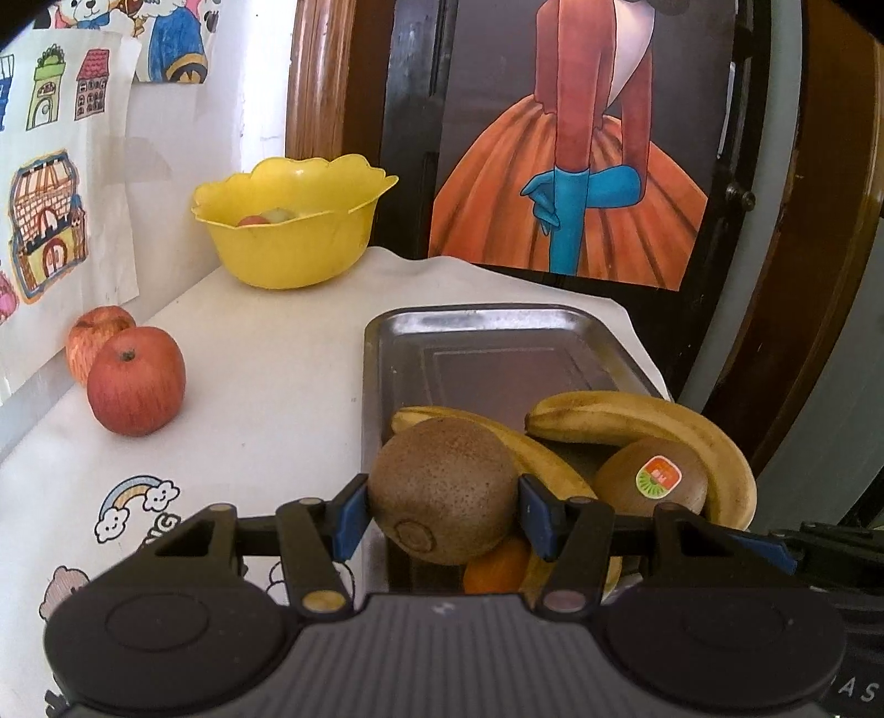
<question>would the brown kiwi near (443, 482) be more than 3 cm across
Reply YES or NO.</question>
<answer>YES</answer>
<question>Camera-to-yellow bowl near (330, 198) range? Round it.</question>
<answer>roughly 45 cm</answer>
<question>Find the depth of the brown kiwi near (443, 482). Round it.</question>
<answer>roughly 12 cm</answer>
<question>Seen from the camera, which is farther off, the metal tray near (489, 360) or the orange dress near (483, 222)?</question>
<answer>the orange dress</answer>
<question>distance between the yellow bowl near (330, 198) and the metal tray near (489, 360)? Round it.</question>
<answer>roughly 30 cm</answer>
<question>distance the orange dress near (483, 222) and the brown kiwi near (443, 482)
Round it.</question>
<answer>roughly 69 cm</answer>
